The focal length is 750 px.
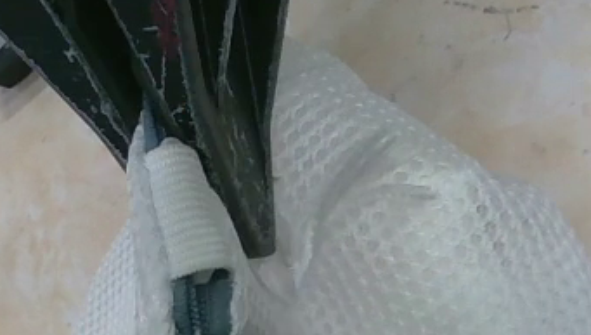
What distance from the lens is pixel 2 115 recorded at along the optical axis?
412mm

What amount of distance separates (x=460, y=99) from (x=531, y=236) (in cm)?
9.0

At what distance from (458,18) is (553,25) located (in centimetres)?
3.2

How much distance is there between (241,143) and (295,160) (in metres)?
0.020

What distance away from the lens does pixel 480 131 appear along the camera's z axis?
0.247 meters

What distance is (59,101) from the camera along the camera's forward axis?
383mm

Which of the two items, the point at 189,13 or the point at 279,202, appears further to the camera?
the point at 279,202

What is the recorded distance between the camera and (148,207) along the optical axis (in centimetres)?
13.1

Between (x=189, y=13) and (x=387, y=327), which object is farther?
(x=387, y=327)

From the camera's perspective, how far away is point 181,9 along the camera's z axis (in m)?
0.126

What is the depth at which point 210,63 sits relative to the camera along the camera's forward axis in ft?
0.464

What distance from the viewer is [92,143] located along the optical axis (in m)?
0.361

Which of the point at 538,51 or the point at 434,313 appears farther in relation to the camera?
the point at 538,51

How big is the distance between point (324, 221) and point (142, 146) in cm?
5.0

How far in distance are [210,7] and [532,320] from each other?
0.095 metres

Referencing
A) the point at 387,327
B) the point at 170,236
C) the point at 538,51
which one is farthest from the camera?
the point at 538,51

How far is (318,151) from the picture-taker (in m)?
0.171

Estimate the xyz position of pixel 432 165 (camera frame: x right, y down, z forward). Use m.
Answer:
(0.030, 0.000, 0.173)

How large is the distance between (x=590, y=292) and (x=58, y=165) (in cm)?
27.6

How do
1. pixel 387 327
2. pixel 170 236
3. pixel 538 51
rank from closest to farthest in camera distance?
pixel 170 236, pixel 387 327, pixel 538 51

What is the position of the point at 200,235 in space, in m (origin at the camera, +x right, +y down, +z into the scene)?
(-0.016, 0.012, 0.127)

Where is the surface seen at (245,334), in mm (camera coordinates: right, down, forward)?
(-9, 30, 133)

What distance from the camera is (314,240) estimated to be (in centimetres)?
16.8
